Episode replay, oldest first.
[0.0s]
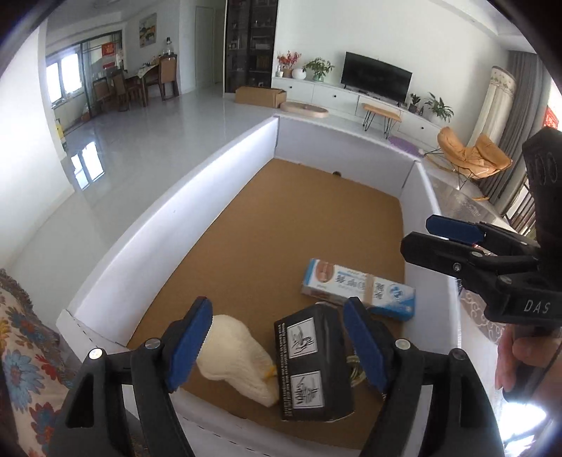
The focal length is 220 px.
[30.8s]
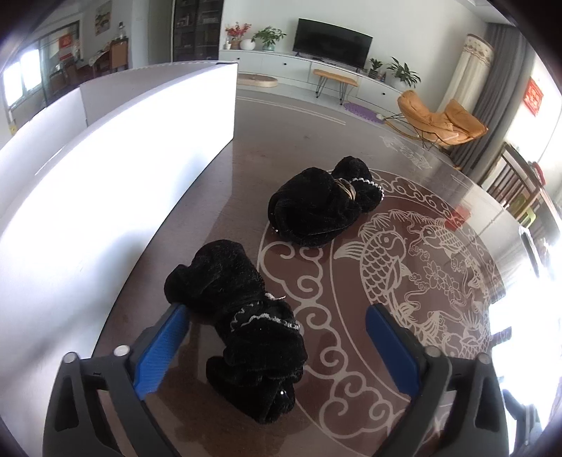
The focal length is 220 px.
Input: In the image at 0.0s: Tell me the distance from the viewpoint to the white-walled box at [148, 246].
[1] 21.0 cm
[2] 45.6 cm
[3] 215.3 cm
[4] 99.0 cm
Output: 1
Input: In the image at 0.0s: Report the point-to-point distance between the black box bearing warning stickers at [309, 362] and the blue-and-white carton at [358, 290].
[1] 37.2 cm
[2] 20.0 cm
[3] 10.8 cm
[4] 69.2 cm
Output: 3
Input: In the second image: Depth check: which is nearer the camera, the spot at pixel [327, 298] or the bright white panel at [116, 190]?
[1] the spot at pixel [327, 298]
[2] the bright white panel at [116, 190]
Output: 2
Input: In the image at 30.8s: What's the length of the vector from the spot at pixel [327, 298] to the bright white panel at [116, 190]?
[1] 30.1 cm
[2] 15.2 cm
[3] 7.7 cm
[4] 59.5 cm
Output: 2
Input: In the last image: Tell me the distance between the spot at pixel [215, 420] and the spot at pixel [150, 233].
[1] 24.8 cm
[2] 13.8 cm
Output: 2
